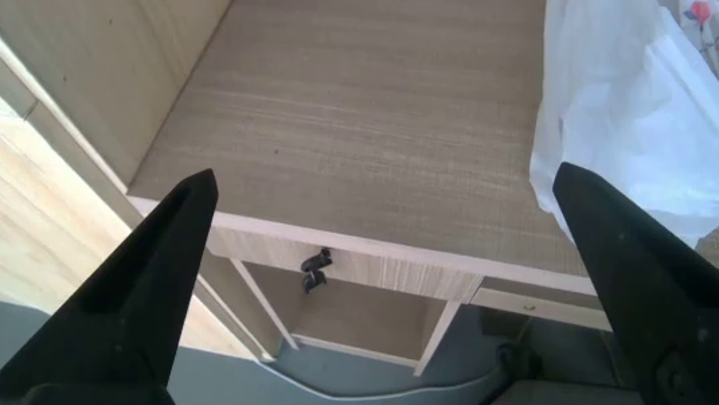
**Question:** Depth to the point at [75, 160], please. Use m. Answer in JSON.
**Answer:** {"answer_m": 0.299}

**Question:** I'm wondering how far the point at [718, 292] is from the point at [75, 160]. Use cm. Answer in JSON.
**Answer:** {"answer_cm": 34.6}

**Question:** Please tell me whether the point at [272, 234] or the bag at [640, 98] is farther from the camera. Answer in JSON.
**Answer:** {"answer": "point at [272, 234]"}

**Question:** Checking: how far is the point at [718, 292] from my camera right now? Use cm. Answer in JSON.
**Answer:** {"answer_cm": 8.4}

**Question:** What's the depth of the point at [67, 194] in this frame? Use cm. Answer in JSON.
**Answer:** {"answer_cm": 33.3}

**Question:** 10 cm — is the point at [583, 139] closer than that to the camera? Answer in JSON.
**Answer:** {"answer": false}

